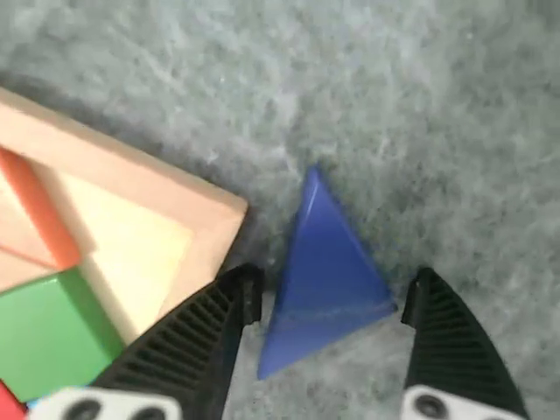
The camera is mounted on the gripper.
Does the blue triangle at (328,263) sit beyond the 10 inches mark from the camera? Nope
Please tell me the depth of pixel (157,220) as seen from the camera. It's about 4.5 inches away.
What's the z-distance of pixel (164,178) from the camera? Somewhere near 4.0 inches.
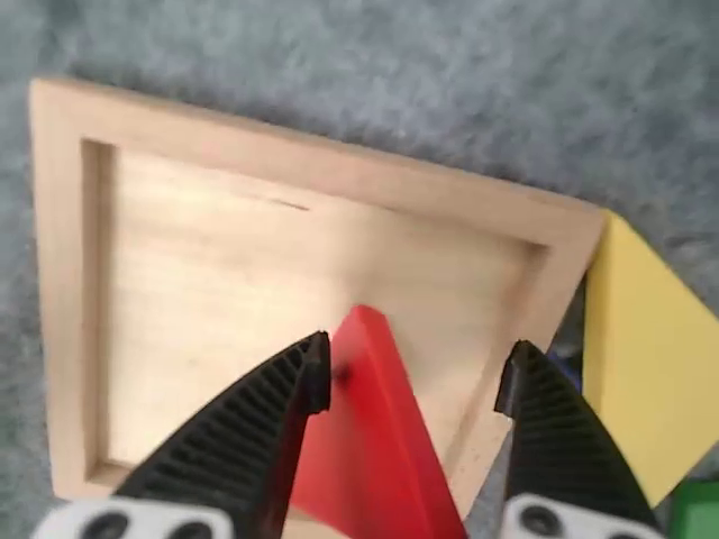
Does pixel (562,172) sit beyond the 12 inches mark from the camera? Nope
Please tell me the depth of pixel (234,418) as seen from the camera. It's about 3.8 inches away.
What's the z-distance of pixel (680,215) from the camera? Somewhere near 5.1 inches.
